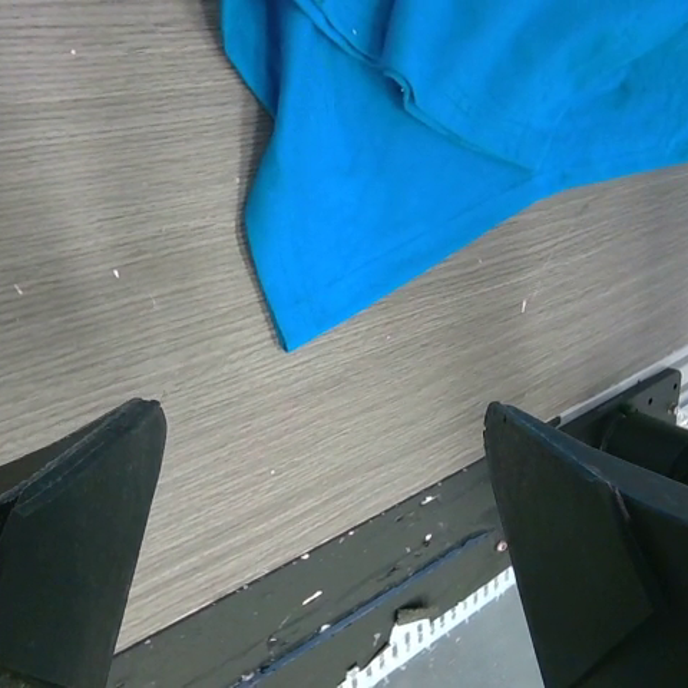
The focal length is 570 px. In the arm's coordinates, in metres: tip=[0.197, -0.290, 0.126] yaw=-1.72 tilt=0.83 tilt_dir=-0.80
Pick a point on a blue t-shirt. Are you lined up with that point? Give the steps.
Blue t-shirt: pixel (427, 115)
Spot straight below the gripper: (177, 336)
Error right in the picture ≈ 0.123 m
Error up in the picture ≈ 0.096 m
Picture right, in the arm's axes = (cos(yaw), sin(yaw)) = (cos(-1.72), sin(-1.72)) = (-0.149, -0.989)
Picture up, in the arm's axes = (-sin(yaw), cos(yaw)) = (0.989, -0.149)
Move = error right · picture right + error up · picture up = 0.123 · (-0.149, -0.989) + 0.096 · (0.989, -0.149) = (0.077, -0.136) m
Goal = tip + move = (0.197, -0.290) + (0.077, -0.136) = (0.274, -0.426) m
Distance to move = √(0.077² + (-0.136)²) = 0.156 m
Lined up (within 0.02 m)? 0.156 ≥ 0.02, so no
